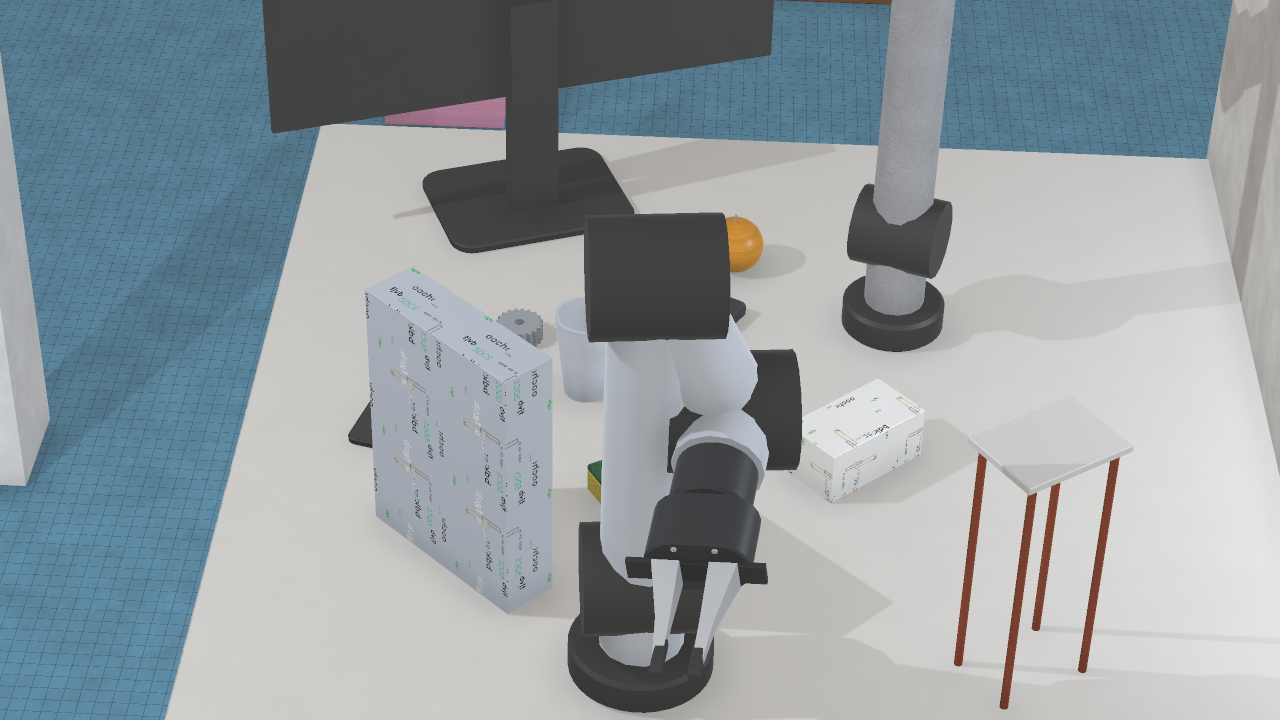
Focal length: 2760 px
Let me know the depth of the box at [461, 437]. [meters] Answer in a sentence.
I'd say 2.57 metres.
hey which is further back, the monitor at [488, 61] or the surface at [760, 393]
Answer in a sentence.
The monitor at [488, 61] sits farther back.
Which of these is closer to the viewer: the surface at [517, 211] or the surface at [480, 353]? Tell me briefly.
The surface at [480, 353], it seems.
